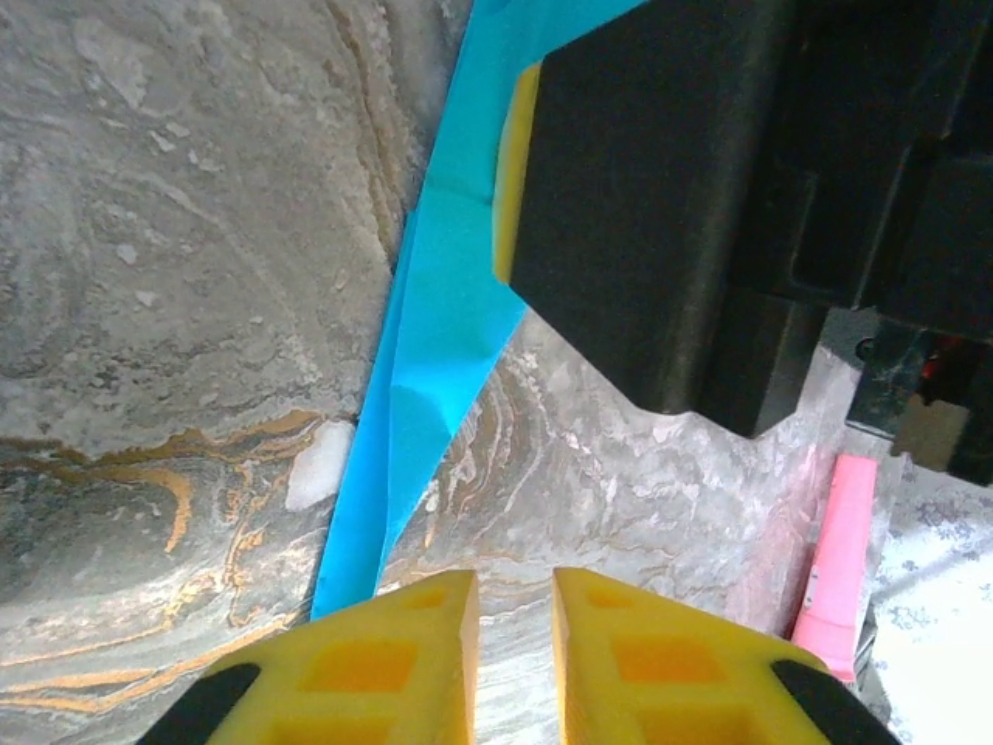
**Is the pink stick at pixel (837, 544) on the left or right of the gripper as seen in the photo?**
Right

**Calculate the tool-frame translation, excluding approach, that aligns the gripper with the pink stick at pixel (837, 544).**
19.9 centimetres to the right, then 18.1 centimetres down

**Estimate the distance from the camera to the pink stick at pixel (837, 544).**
About 36.8 centimetres

